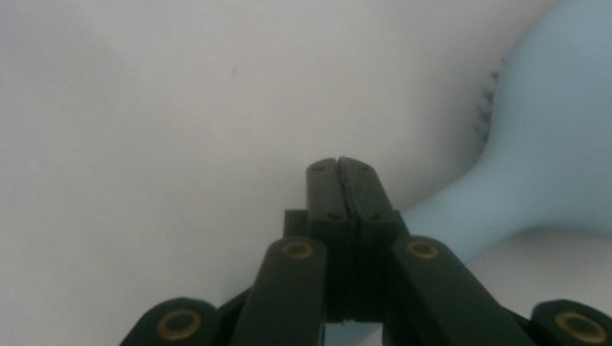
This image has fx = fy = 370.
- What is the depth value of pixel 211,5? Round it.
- 6 in
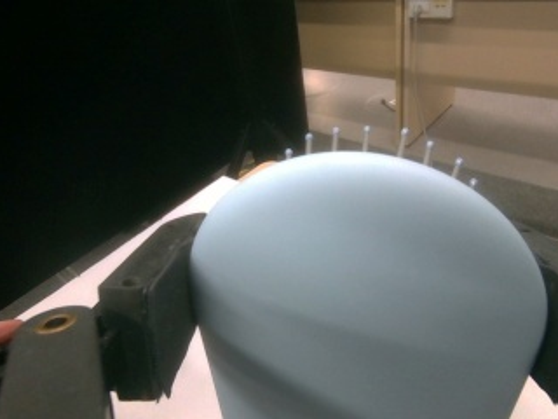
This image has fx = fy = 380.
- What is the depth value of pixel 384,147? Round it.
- 75 in
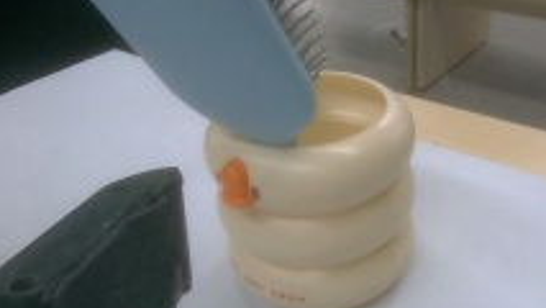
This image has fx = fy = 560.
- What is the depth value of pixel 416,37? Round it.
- 71 in
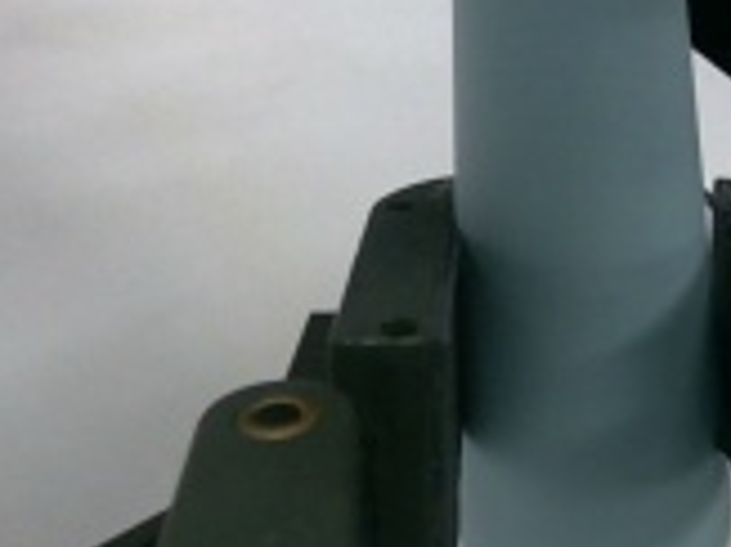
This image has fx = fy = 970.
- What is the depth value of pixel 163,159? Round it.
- 9 in
